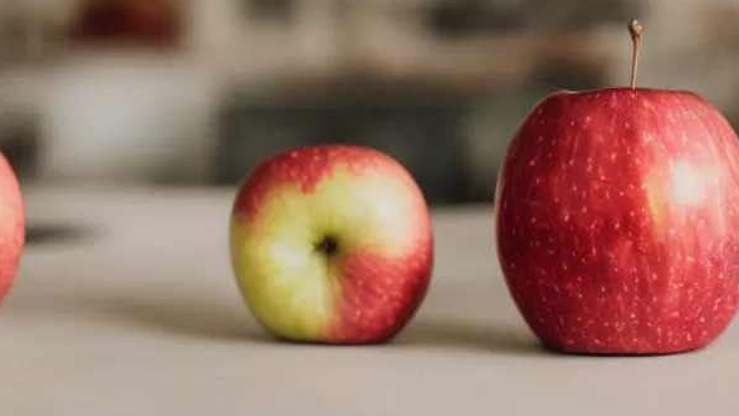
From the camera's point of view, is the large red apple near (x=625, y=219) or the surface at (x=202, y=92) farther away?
surface at (x=202, y=92)
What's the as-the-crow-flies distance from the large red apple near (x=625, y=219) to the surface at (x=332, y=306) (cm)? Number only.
9.0
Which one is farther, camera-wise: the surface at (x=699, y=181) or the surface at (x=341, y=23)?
surface at (x=341, y=23)
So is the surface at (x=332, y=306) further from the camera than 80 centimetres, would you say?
nope
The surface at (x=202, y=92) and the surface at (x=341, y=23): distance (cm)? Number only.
26.0
